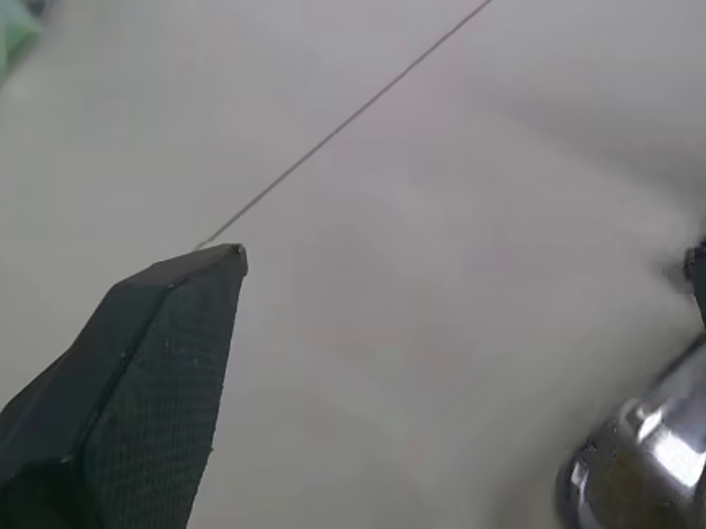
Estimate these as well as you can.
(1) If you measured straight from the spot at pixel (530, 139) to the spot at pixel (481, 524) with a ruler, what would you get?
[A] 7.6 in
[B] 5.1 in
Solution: B
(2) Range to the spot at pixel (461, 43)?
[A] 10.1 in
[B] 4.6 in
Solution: A
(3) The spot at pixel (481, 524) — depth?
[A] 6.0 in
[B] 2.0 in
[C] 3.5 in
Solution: A
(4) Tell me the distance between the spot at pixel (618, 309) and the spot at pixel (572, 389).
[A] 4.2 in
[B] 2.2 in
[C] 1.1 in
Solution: C
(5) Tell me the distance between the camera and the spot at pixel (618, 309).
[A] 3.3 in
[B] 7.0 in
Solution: B
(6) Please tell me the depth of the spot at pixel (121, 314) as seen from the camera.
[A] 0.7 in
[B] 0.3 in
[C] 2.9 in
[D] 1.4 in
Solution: C
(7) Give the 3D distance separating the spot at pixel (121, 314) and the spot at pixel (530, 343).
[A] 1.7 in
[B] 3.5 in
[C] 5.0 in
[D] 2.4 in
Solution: C
